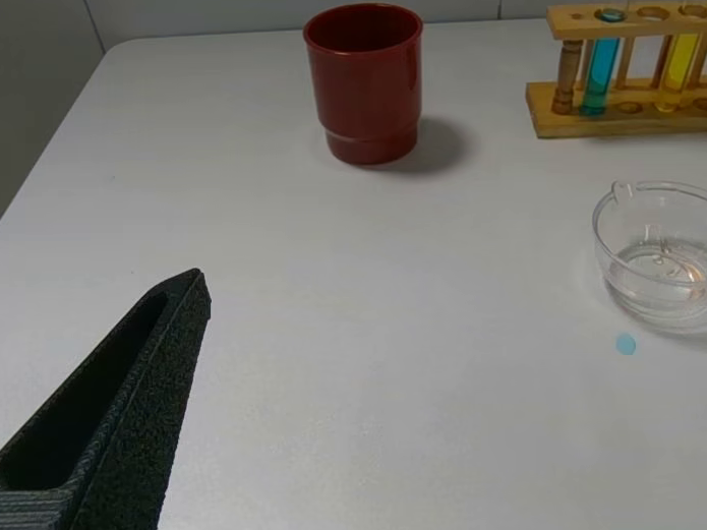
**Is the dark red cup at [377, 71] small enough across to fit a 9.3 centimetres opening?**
yes

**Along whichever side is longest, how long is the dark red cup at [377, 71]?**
11.6 centimetres

